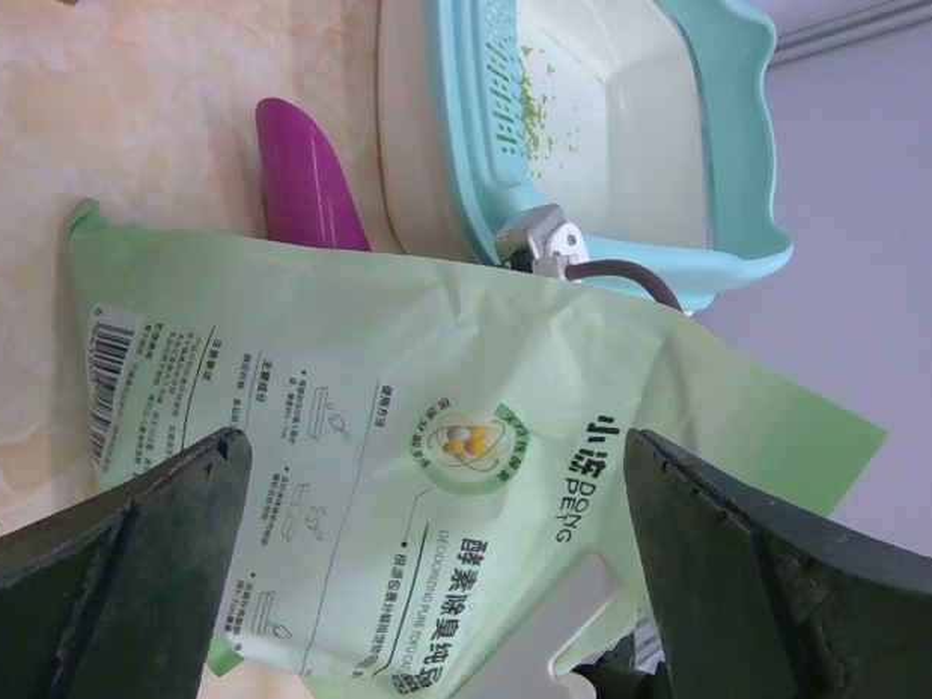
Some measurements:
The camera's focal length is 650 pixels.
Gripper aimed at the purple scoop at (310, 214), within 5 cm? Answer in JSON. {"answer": false}
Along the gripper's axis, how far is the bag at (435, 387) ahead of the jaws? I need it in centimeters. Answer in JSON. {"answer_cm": 8.0}
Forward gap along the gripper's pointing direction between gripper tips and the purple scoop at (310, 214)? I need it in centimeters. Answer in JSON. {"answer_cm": 21.6}
